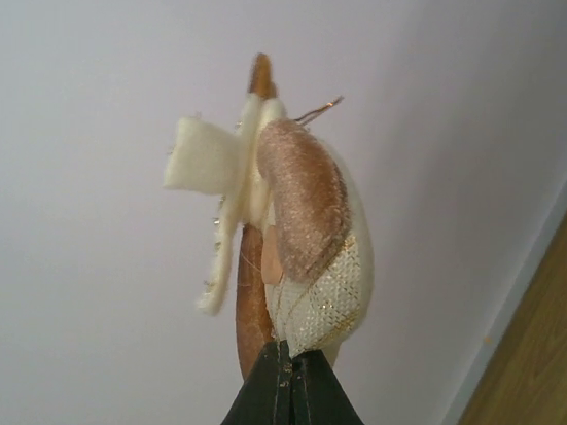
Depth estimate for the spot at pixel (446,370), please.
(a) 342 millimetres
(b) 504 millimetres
b
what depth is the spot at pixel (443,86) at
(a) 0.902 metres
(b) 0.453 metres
b
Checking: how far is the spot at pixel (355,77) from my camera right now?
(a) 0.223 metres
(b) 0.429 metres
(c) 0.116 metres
b
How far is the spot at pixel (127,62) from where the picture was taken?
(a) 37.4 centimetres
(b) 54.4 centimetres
a
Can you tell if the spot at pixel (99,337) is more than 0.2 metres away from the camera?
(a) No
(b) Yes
b
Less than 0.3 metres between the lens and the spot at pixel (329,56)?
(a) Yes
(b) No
b
